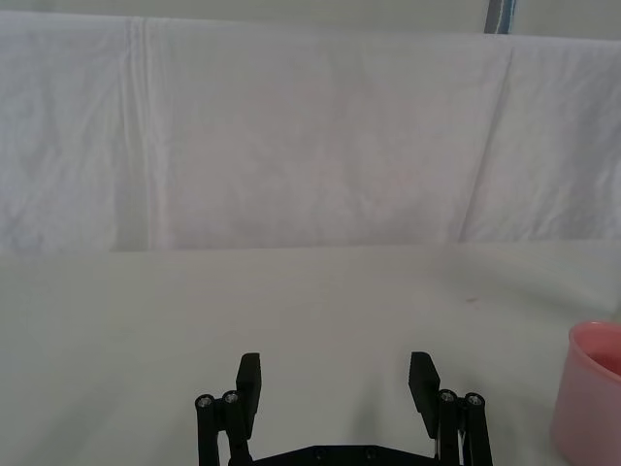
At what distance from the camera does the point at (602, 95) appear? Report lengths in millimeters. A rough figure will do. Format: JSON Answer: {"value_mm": 604}
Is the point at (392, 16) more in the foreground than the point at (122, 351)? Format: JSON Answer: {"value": false}
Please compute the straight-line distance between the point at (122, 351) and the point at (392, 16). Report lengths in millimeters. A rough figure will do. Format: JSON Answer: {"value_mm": 589}
